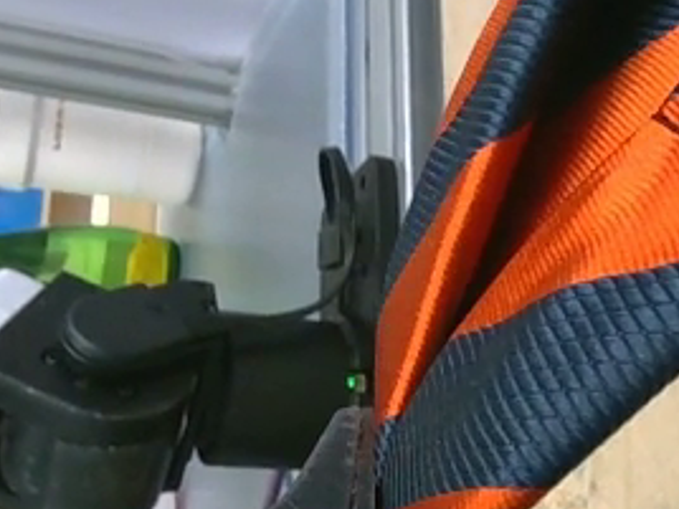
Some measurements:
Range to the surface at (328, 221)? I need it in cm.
approximately 44.9cm
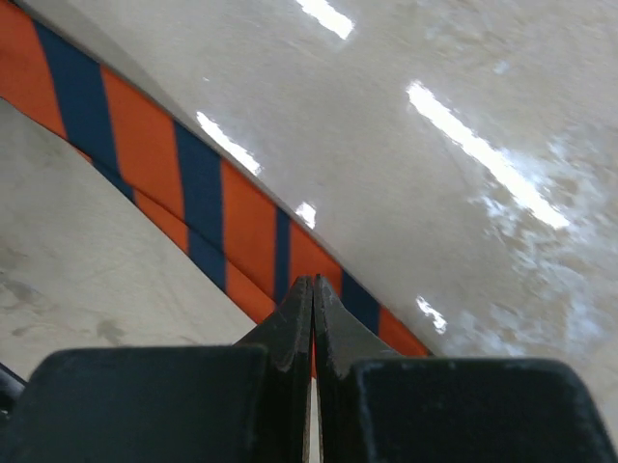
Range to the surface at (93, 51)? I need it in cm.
approximately 16.6cm
